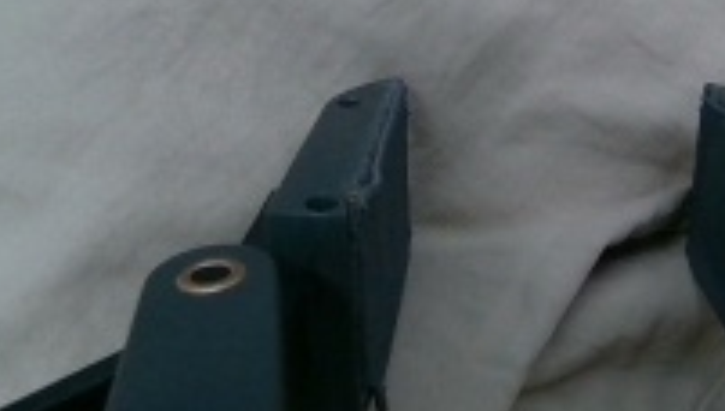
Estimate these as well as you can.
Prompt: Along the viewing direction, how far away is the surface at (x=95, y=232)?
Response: roughly 10.9 centimetres

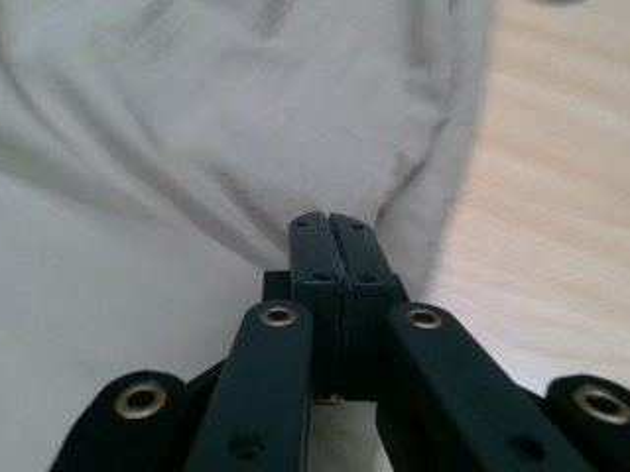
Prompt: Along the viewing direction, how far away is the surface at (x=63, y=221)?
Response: roughly 14.1 centimetres

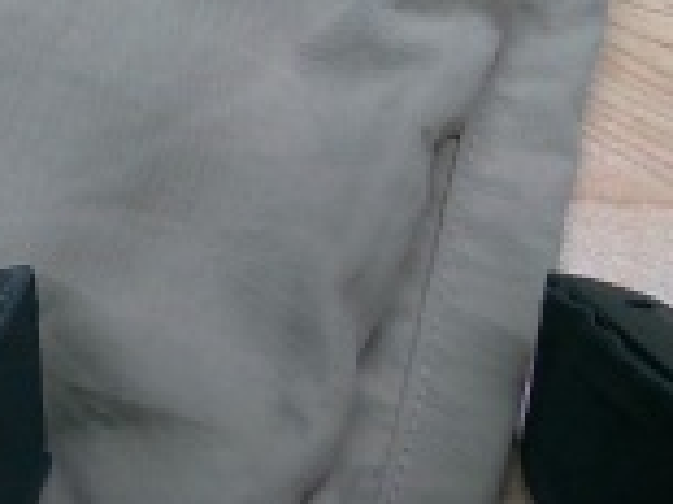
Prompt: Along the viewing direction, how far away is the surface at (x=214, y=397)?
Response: roughly 9.3 centimetres

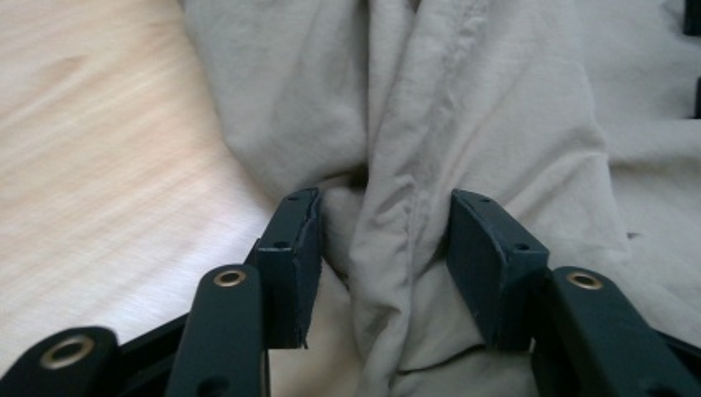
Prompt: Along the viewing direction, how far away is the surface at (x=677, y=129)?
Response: roughly 14.7 centimetres

